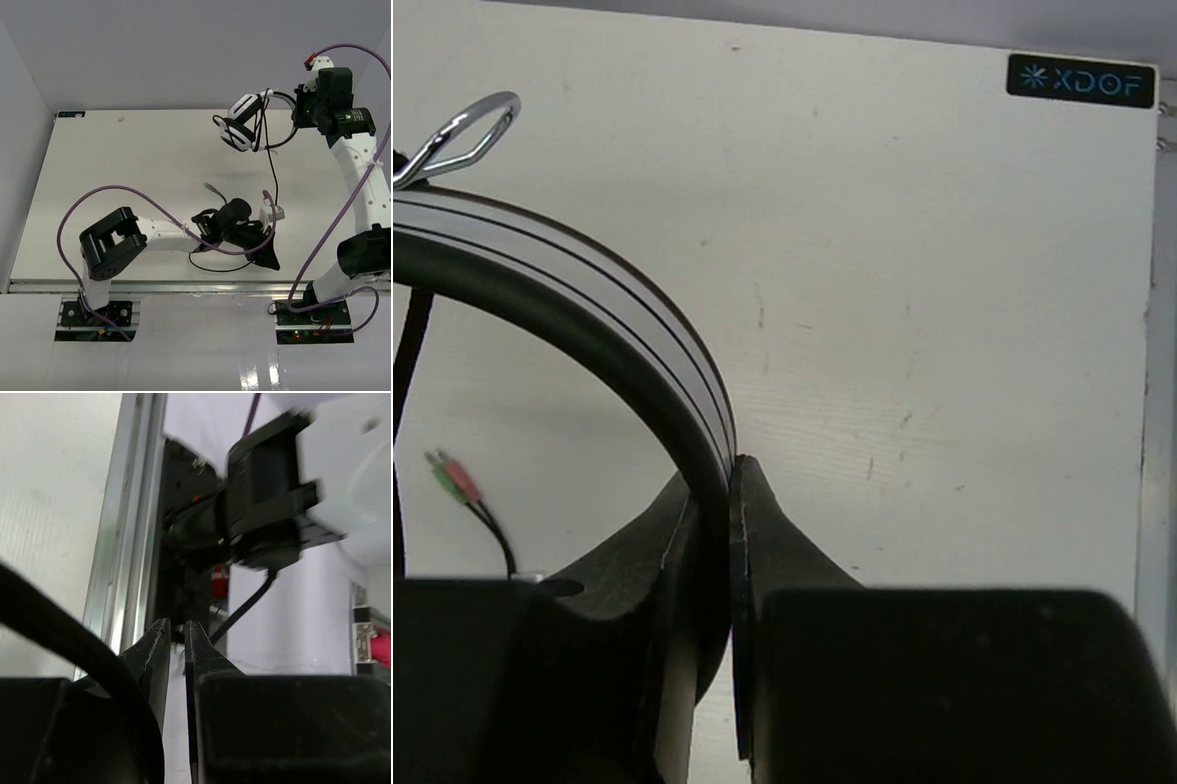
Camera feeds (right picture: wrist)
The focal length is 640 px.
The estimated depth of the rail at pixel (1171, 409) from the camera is 0.474 meters.
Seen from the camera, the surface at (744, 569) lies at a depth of 0.083 meters.
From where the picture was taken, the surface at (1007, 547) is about 0.448 meters away.
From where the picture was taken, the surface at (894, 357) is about 0.464 meters away.
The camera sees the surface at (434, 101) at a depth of 0.483 meters.
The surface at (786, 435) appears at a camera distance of 0.455 meters.
